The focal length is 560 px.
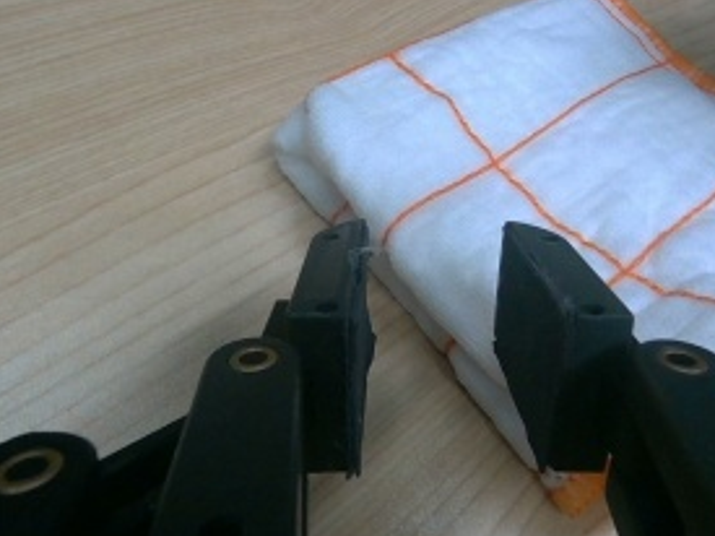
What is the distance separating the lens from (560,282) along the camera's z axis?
0.259ft

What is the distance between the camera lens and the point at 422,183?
0.443 ft

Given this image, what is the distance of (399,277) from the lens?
13.4cm

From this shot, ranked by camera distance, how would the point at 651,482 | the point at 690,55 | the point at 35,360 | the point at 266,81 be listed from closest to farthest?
the point at 651,482, the point at 35,360, the point at 266,81, the point at 690,55

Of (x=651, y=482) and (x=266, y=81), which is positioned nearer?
(x=651, y=482)

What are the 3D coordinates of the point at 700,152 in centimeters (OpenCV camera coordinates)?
(9.8, -3.3, 15.5)

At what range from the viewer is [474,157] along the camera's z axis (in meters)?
0.142

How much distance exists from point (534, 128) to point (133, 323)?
4.46 inches

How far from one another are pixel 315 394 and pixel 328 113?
83 millimetres

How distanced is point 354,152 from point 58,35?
0.104 m

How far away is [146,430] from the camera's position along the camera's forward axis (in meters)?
0.120

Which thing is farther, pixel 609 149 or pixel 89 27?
pixel 89 27

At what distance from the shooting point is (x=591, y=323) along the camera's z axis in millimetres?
71

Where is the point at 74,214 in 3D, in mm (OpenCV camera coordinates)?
(-70, -13, 141)

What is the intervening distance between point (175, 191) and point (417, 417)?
3.32 inches

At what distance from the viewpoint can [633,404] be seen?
0.066 metres

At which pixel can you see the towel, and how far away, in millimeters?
(599, 186), 146 millimeters

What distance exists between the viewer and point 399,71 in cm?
15.1
